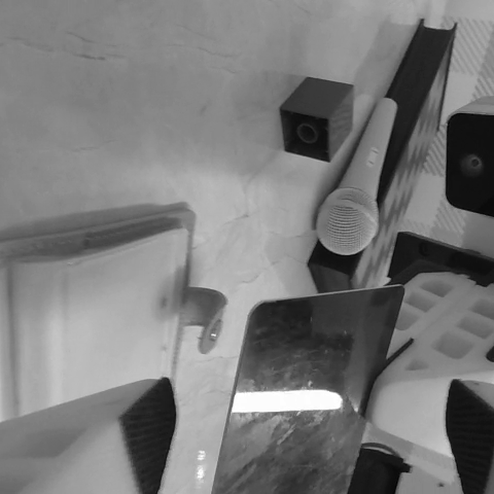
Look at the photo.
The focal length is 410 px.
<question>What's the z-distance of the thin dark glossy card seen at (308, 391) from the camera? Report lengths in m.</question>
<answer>About 0.097m from the camera.</answer>
